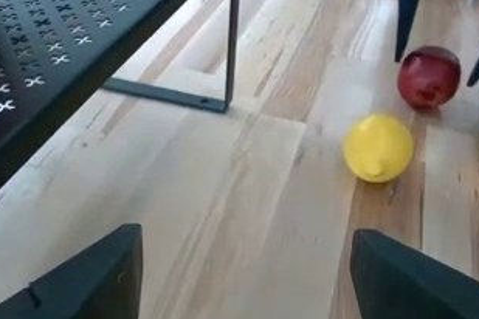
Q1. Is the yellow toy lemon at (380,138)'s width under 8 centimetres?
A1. yes

